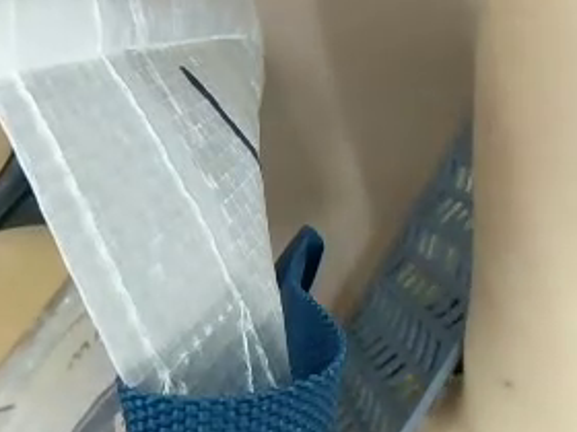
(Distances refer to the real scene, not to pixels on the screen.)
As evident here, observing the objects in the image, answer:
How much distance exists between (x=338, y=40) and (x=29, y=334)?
214 millimetres

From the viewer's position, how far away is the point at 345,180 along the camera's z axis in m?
0.37

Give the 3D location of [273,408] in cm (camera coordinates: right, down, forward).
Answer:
(-0.2, 2.2, 8.3)

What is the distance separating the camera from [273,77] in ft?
1.17

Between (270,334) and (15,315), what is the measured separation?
0.29 meters

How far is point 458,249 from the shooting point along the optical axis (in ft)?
0.99

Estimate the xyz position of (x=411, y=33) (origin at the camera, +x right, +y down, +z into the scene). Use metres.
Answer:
(0.063, -0.092, 0.367)

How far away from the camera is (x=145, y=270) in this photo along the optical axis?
0.293 feet

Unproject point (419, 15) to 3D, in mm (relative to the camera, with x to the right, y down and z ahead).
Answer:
(68, -101, 366)

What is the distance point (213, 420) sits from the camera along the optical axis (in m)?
0.08

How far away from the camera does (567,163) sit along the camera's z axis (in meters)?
0.18

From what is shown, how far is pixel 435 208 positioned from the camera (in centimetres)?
35.4

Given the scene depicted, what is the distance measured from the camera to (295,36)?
35.6 cm

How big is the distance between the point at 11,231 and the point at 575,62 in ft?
0.90

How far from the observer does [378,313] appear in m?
0.35

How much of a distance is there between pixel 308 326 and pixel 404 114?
288 mm
